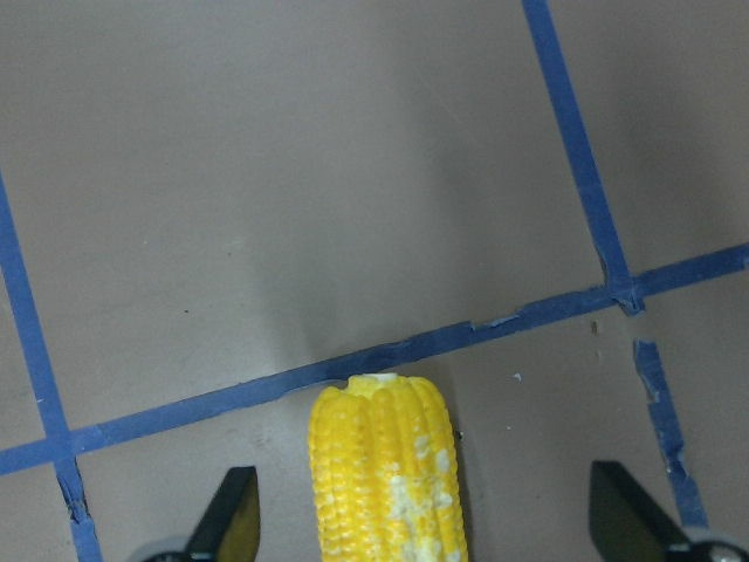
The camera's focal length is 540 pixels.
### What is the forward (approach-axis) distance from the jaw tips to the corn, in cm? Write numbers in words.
one centimetre

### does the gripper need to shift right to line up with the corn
no

